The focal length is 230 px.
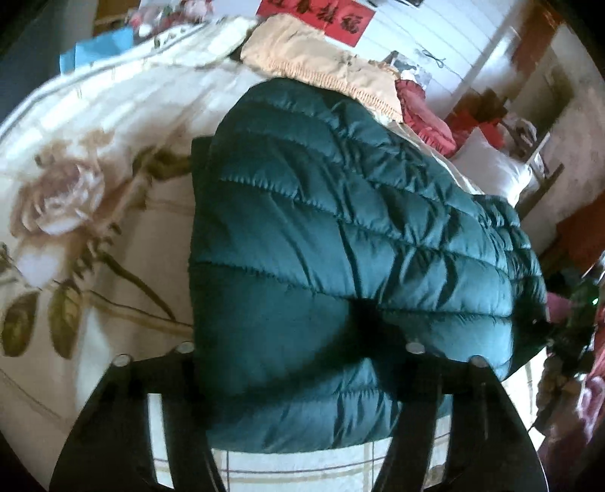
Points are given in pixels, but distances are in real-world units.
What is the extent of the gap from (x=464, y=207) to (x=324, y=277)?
0.513 ft

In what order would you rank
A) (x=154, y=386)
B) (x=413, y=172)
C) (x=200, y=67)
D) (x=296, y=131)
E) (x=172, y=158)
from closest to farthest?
(x=154, y=386) → (x=296, y=131) → (x=413, y=172) → (x=172, y=158) → (x=200, y=67)

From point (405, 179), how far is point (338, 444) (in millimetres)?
173

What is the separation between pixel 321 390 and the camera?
8.5 centimetres

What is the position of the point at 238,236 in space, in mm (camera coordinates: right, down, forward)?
(-27, -5, 99)

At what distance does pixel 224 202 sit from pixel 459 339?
0.511 feet

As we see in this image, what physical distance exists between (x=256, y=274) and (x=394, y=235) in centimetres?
8.2

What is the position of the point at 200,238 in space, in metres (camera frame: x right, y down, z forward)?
(-0.045, -0.004, 0.100)

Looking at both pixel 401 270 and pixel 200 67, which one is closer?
pixel 401 270

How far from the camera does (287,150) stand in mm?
128

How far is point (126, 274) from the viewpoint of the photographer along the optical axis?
0.437 ft

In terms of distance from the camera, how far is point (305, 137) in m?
0.140

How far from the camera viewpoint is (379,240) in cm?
12.1

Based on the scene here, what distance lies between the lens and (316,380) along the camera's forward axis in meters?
0.086

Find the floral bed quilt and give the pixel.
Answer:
(76, 197)

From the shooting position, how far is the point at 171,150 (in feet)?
0.686

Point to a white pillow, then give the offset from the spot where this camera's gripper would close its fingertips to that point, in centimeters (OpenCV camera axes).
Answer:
(492, 167), offset (82.1, -37.9, 56.3)

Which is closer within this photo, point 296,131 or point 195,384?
point 195,384

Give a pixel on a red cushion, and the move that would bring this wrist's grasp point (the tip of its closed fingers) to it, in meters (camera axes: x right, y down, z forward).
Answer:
(424,110), offset (0.543, -0.634, 0.649)

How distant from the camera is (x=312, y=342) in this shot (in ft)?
0.308

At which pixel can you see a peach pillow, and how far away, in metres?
(321, 61), 0.634 metres
